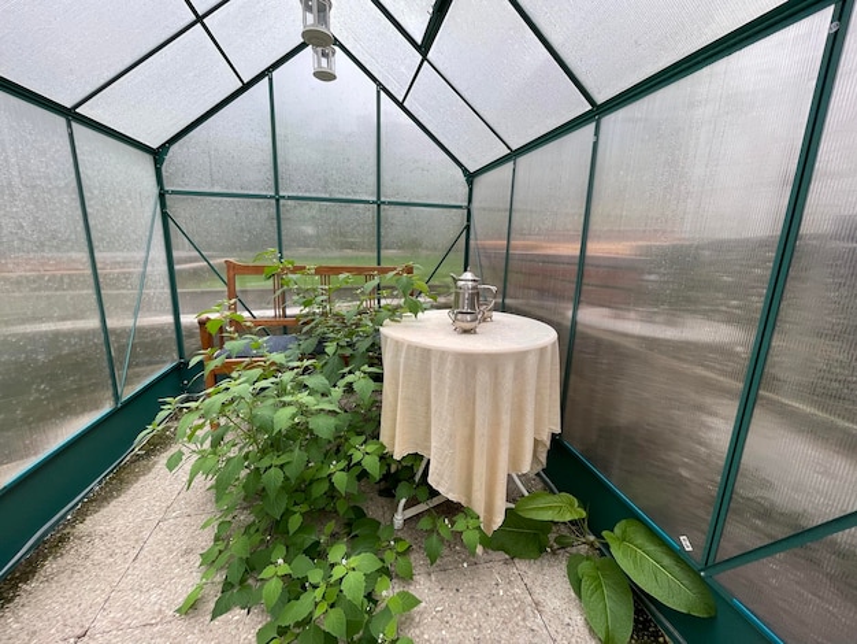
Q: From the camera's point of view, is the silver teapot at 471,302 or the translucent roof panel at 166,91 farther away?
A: the translucent roof panel
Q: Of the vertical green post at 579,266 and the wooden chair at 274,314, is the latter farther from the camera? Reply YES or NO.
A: YES
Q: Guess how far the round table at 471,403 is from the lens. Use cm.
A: approximately 119.0 cm
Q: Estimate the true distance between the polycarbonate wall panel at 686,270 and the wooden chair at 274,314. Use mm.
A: approximately 2299 mm
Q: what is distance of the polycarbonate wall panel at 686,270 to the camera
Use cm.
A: approximately 111.1 cm
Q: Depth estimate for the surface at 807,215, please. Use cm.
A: approximately 86.6 cm
